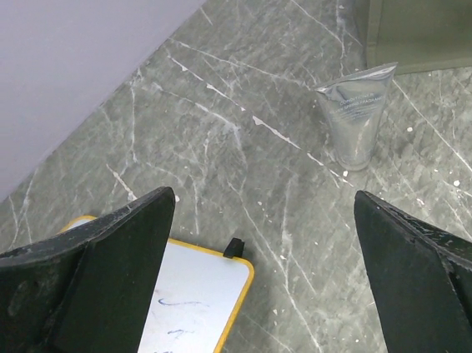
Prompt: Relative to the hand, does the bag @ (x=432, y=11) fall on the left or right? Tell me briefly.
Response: Right, no doubt.

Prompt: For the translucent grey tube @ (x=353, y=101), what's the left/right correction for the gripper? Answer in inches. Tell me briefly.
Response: I'd say 3.1 inches right.

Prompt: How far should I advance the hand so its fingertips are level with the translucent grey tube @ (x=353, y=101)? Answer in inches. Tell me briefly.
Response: Looks like 6.3 inches.

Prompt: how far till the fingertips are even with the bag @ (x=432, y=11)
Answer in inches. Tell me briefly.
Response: Still 12.4 inches.

